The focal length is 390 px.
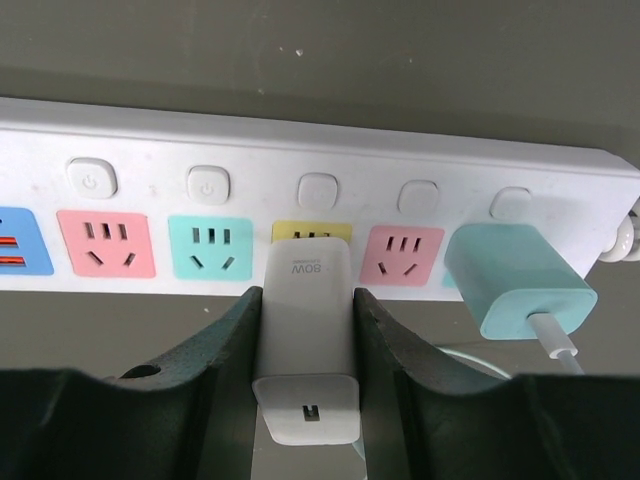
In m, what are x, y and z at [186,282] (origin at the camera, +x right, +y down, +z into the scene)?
(-0.060, 0.018, 0.176)

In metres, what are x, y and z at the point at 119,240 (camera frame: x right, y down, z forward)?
(-0.082, -0.001, 0.160)

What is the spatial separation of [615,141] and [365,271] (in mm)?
136

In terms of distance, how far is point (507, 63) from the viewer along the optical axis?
0.526 feet

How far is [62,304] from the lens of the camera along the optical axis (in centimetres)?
21.6

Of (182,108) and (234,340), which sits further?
(182,108)

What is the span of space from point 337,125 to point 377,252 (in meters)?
0.058

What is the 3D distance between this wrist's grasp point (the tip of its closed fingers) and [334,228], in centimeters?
3.3

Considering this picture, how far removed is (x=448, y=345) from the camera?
269mm

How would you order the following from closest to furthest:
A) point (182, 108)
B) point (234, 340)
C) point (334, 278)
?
point (234, 340)
point (334, 278)
point (182, 108)

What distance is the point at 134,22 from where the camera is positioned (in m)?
0.140

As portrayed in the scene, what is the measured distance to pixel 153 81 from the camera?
0.152 meters

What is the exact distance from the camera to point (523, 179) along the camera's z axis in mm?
160

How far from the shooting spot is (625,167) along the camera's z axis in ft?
0.546

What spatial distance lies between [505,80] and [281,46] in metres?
0.095

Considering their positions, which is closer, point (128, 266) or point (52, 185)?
point (52, 185)

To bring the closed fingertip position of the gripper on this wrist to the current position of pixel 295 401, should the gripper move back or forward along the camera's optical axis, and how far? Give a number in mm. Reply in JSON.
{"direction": "back", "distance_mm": 35}

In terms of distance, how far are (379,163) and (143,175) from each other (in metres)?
0.088

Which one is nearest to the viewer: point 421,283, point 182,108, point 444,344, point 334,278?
point 334,278

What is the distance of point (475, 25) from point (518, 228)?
8.5 cm

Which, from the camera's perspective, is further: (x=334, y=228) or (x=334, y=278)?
(x=334, y=228)

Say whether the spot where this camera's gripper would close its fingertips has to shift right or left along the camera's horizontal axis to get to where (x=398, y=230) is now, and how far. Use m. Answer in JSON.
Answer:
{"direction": "right", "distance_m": 0.038}

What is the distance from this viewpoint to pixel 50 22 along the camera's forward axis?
0.452ft

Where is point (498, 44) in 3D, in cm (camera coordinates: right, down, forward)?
(7.2, -8.0, 15.6)

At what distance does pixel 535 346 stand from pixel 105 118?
0.971 feet

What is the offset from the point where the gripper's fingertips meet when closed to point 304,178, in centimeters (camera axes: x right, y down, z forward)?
(-0.2, -4.5, 0.1)

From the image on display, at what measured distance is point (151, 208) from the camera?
0.152m
